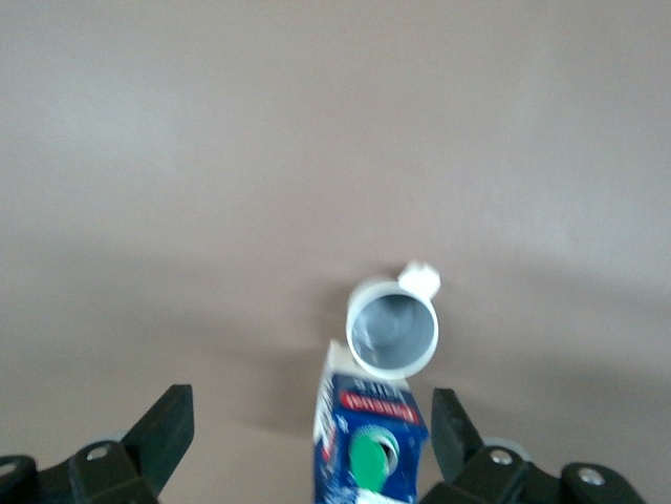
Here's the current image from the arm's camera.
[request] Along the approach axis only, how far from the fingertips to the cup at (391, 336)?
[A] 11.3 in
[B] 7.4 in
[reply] A
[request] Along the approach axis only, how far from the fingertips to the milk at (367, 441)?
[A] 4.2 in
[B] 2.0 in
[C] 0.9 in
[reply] A
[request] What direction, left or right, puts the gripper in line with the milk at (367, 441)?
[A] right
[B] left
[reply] A
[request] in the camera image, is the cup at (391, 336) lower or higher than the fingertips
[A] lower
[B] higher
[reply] B
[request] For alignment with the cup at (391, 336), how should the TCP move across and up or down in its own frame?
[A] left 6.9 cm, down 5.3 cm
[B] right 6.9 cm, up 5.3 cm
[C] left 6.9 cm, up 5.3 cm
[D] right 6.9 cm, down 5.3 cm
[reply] D
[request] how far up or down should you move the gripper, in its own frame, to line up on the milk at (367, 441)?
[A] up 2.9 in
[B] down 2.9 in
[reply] B
